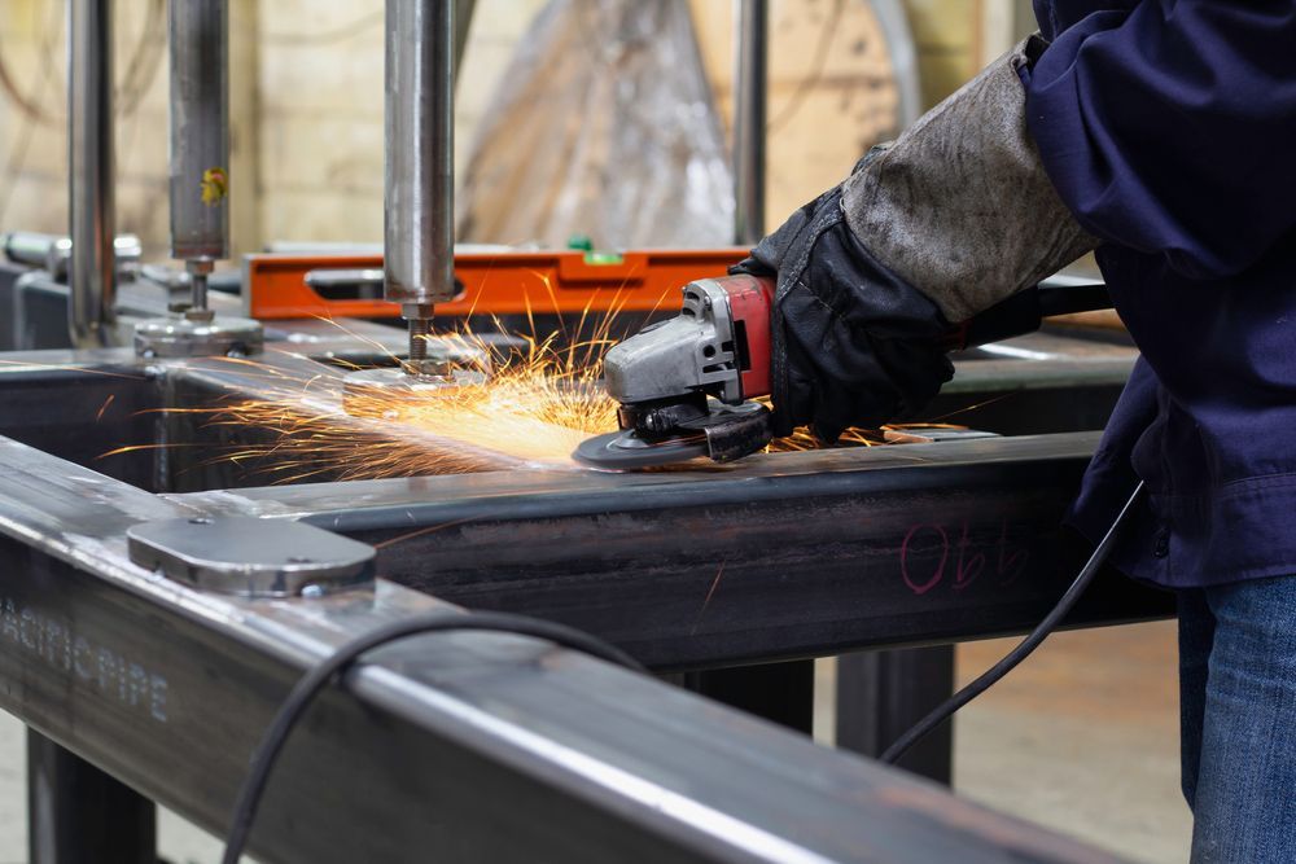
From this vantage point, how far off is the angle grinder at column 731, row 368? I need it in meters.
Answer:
1.564m
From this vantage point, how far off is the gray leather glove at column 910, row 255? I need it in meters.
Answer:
1.519m
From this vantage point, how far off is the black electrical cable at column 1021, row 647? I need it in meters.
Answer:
1.570m
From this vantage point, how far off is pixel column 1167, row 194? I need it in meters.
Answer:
1.438m
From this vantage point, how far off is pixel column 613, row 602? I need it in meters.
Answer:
1.462m
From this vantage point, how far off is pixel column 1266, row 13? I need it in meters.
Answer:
1.378m
